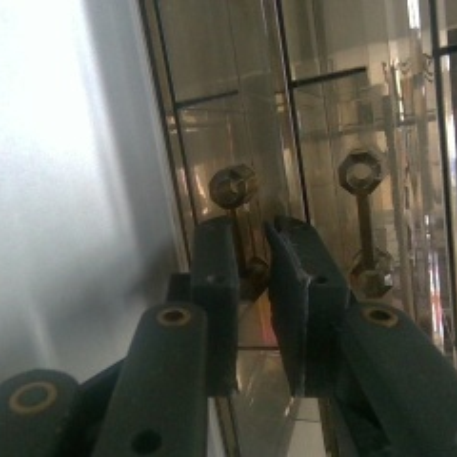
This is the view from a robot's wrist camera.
1. To grasp the small metal fitting at (233,183), what opening width is needed?
1.1 centimetres
